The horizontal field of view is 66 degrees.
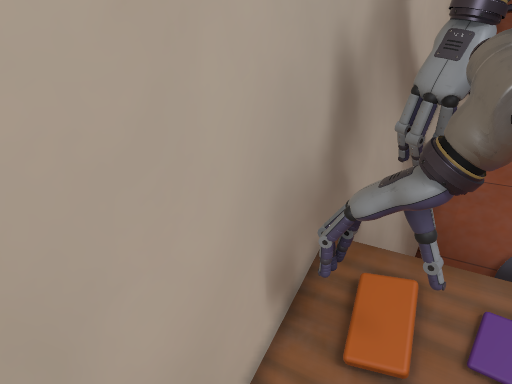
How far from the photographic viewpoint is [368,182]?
912mm

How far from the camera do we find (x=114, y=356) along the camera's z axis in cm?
36.4

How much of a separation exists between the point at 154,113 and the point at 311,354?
443mm

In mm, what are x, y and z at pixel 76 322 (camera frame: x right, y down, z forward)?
(-146, 106, 323)

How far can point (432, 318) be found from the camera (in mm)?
592

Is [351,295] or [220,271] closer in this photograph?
[220,271]

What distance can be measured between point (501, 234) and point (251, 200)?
57.89 inches

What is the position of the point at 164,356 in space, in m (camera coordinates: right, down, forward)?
(-0.098, 0.176, 0.423)

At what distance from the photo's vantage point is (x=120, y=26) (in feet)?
1.007

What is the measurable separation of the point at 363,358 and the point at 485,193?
1.480 meters

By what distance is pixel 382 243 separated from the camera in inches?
44.45

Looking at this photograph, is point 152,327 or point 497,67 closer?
point 497,67

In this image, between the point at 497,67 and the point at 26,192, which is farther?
the point at 497,67

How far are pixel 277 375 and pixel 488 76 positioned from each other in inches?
19.10

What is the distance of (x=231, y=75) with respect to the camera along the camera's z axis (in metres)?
0.430

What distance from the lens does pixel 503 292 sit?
588 mm

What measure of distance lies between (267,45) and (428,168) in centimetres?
23.5

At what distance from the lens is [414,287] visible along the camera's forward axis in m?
0.608

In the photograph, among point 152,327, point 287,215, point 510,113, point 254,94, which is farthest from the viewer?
point 287,215

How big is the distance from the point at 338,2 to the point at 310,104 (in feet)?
0.552

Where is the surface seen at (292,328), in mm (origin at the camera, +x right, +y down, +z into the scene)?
(59, 222, 643)

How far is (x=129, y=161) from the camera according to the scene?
338mm

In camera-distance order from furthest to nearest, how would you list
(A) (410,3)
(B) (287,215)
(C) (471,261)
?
(C) (471,261)
(A) (410,3)
(B) (287,215)
